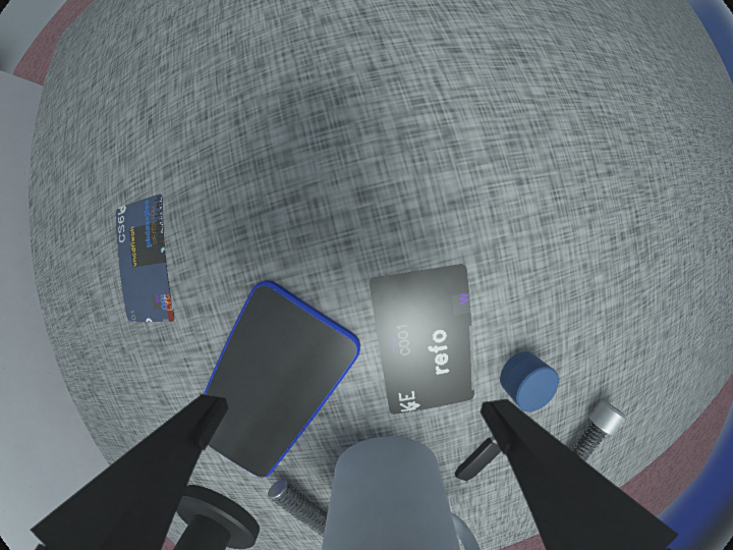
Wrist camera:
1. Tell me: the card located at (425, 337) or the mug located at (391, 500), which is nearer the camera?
The mug
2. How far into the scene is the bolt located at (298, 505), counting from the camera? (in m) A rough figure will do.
0.15 metres
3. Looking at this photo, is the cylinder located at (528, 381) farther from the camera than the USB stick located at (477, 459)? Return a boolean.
False
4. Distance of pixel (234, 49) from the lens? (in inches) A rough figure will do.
5 inches
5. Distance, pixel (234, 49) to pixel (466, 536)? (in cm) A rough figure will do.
37 centimetres
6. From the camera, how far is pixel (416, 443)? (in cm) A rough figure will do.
16 centimetres
